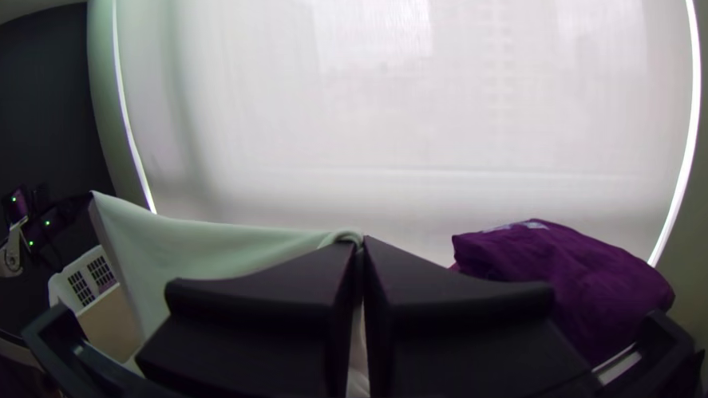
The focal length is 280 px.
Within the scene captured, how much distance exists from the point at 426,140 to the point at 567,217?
36.6 cm

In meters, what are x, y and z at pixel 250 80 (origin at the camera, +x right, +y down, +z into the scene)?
(-0.249, -0.276, 0.572)

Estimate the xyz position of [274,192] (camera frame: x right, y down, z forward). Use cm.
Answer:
(-21.2, -1.5, 70.8)

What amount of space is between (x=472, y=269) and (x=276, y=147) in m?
0.51

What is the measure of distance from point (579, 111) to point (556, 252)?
0.982 ft

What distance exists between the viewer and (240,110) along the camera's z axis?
62.3 centimetres

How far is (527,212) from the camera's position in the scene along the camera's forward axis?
1.638 feet

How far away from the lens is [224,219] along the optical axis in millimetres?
847

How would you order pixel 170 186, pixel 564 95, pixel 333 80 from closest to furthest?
pixel 564 95
pixel 333 80
pixel 170 186

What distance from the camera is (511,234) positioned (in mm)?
329

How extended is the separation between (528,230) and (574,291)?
12.8 centimetres

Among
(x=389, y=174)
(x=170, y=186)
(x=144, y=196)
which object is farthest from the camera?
(x=144, y=196)

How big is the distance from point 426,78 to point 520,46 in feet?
0.62

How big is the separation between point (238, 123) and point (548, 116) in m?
0.71

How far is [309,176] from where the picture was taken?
2.117ft

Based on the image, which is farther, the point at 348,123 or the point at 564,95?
the point at 348,123

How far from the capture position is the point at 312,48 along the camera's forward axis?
489mm

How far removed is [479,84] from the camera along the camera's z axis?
1.385ft

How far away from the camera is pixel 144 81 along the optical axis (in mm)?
708

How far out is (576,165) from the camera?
1.353 feet

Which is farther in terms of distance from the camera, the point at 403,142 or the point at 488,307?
the point at 403,142

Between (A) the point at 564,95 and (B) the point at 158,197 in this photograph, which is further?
(B) the point at 158,197

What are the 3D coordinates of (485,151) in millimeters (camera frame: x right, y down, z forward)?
(253, -86, 478)
